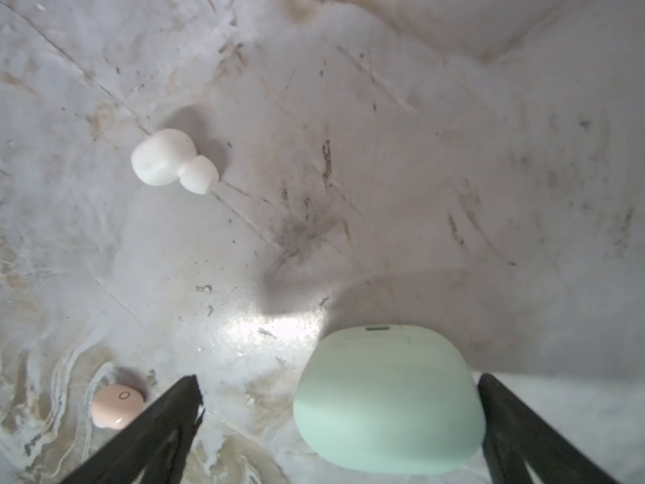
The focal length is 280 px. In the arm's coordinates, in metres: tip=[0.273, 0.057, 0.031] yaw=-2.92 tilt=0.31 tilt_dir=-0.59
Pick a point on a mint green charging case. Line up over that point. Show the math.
Mint green charging case: pixel (350, 404)
Going straight down, the gripper lands at: (335, 390)
Gap right in the image ≈ 0.007 m
Gap up in the image ≈ 0.007 m (measured parallel to the ground, though from here the point appears below the landing spot)
Image right, in the arm's axes = (cos(yaw), sin(yaw)) = (cos(-2.92), sin(-2.92)) = (-0.976, -0.220)
Image up, in the arm's axes = (-sin(yaw), cos(yaw)) = (0.220, -0.976)
Move = gap right × image right + gap up × image up = 0.007 × (-0.976, -0.220) + 0.007 × (0.220, -0.976) = (-0.005, -0.008) m
New position = tip + move = (0.273, 0.057) + (-0.005, -0.008) = (0.268, 0.049) m
Length of the move = √((-0.005)² + (-0.008)²) = 0.009 m
Lined up before moving (within 0.02 m)? 0.009 < 0.02, so yes
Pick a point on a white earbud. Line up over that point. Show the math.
White earbud: pixel (166, 160)
Going straight down, the gripper lands at: (335, 390)
Gap right in the image ≈ -0.057 m
Gap up in the image ≈ 0.070 m
Image right, in the arm's axes = (cos(yaw), sin(yaw)) = (cos(-2.92), sin(-2.92)) = (-0.976, -0.220)
Image up, in the arm's axes = (-sin(yaw), cos(yaw)) = (0.220, -0.976)
Move = gap right × image right + gap up × image up = -0.057 × (-0.976, -0.220) + 0.070 × (0.220, -0.976) = (0.071, -0.056) m
New position = tip + move = (0.273, 0.057) + (0.071, -0.056) = (0.344, 0.001) m
Length of the move = √(0.071² + (-0.056)²) = 0.090 m
Lined up before moving (within 0.02 m)? 0.090 ≥ 0.02, so no
